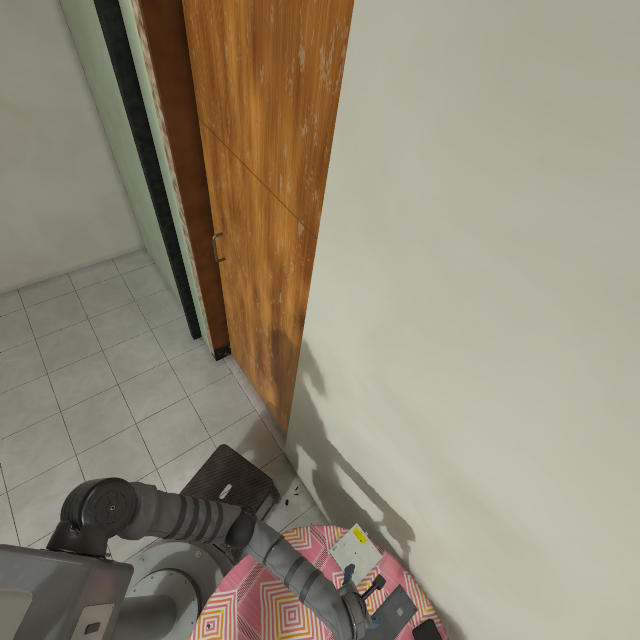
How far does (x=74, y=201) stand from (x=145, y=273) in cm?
62.7

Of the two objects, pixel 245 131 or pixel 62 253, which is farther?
pixel 62 253

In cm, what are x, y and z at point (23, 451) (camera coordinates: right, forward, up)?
(-155.6, 187.0, -69.0)

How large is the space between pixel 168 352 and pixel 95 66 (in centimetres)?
153.0

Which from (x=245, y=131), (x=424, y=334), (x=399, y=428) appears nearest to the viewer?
(x=424, y=334)

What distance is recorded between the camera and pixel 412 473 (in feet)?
2.854

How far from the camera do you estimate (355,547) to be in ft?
3.848

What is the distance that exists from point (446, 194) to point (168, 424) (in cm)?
203.6

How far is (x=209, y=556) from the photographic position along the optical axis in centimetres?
166.6

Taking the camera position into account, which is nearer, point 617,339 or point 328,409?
point 617,339

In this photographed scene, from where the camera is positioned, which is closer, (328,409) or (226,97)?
(226,97)

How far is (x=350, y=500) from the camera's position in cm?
137.7

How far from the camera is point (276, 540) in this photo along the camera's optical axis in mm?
919

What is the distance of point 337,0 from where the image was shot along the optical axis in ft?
1.789

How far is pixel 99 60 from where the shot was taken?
1.509 meters

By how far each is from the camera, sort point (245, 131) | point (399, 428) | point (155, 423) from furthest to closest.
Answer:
point (155, 423), point (245, 131), point (399, 428)

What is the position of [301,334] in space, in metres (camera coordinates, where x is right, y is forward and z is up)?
(-0.064, 1.226, -0.050)

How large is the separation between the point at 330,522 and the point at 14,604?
155.8 centimetres

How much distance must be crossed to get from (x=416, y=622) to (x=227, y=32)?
168.3 cm

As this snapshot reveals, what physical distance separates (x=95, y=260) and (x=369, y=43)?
110.40 inches

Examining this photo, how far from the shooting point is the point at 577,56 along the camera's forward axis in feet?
1.003

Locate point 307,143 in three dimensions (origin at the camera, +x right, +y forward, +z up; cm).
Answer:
(-2.6, 75.4, 37.3)

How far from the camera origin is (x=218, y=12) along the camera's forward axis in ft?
2.679
